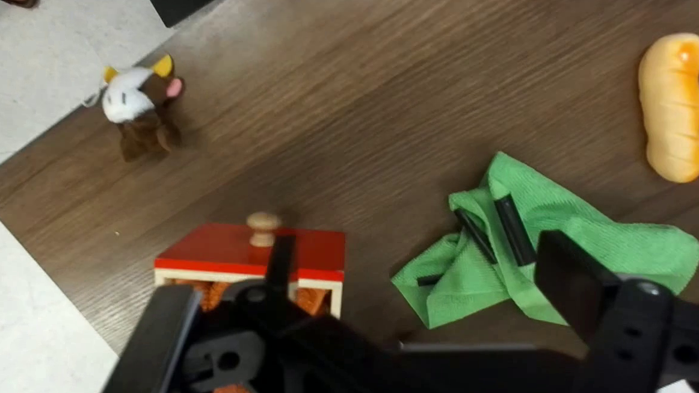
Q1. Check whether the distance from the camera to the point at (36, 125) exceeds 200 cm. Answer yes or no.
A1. No

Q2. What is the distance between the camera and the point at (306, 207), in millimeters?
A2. Approximately 367 mm

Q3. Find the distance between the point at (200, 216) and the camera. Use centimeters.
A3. Approximately 37.2 cm

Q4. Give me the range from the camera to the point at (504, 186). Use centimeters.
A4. Approximately 33.8 cm

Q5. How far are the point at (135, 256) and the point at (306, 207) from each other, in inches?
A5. Approximately 6.2 in

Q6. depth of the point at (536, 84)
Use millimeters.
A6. Approximately 333 mm

